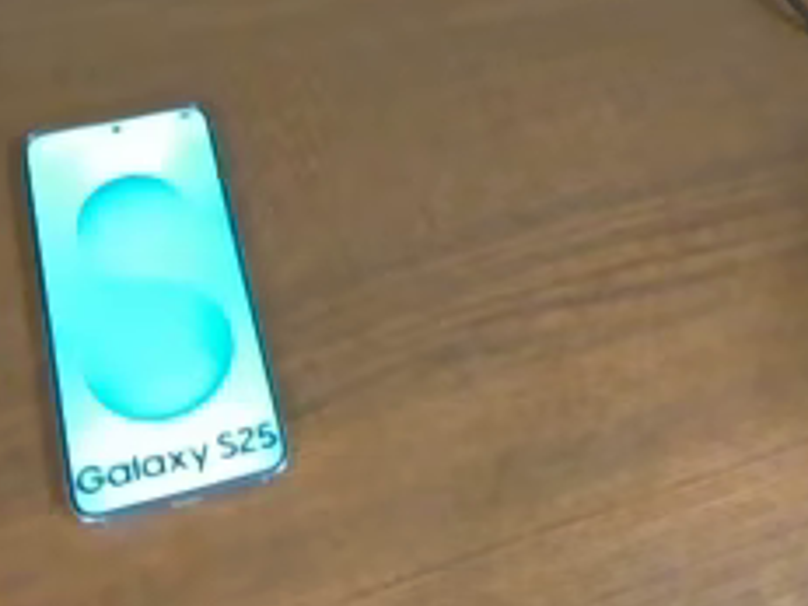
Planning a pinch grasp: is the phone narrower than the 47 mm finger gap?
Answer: no
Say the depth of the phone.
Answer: The phone sits 366 mm from the camera.
